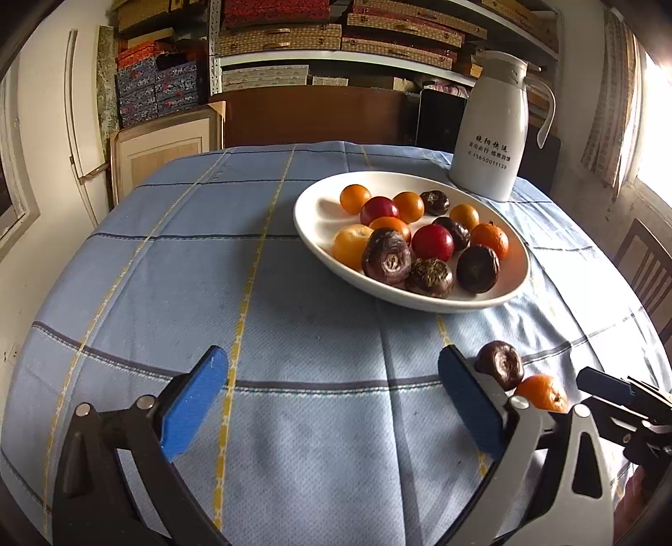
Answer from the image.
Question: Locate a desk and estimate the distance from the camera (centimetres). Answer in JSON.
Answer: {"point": [294, 327], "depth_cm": 18.9}

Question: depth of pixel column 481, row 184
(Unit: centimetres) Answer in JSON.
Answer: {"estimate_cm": 40.3}

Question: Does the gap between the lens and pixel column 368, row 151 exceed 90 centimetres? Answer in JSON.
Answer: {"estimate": false}

